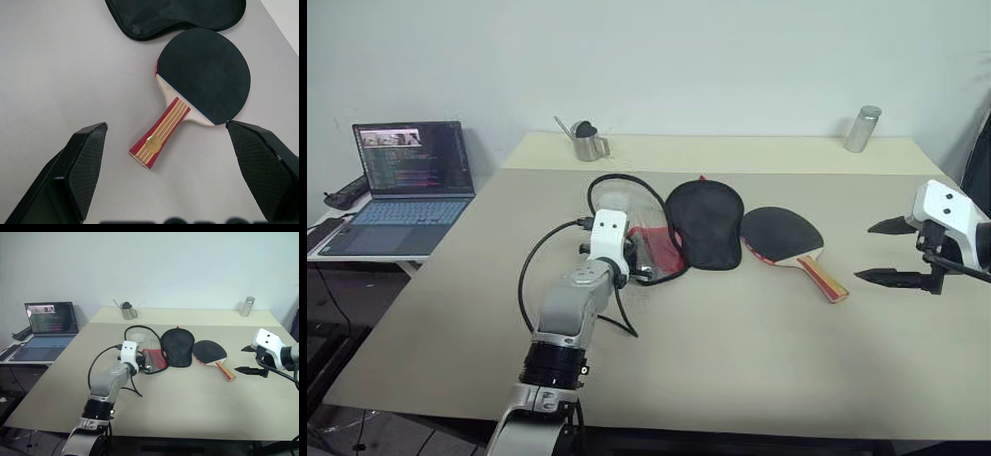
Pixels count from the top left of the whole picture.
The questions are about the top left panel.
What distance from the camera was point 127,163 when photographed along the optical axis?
0.738 feet

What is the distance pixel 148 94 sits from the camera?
0.260 metres

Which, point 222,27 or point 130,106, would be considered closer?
point 130,106

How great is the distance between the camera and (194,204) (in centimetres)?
23.2

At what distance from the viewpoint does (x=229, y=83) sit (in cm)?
29.6

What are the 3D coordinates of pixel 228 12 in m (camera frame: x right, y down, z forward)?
(0.155, -0.191, 0.348)

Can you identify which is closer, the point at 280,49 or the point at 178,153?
the point at 178,153

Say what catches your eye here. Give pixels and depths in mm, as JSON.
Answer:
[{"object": "paddle", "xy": [201, 79], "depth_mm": 280}]

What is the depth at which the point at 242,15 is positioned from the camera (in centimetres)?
36.4

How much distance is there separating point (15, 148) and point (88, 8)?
21.2 centimetres

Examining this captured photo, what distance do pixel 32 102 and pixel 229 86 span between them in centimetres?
28.0

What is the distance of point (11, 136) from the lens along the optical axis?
0.657ft

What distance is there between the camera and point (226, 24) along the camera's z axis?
340mm

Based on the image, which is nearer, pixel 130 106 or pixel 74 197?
pixel 74 197

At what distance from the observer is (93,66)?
0.248m

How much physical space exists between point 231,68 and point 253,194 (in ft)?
0.884

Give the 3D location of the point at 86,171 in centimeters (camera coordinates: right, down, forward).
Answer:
(-2.4, 2.4, 7.3)

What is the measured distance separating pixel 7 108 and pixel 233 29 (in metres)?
0.383
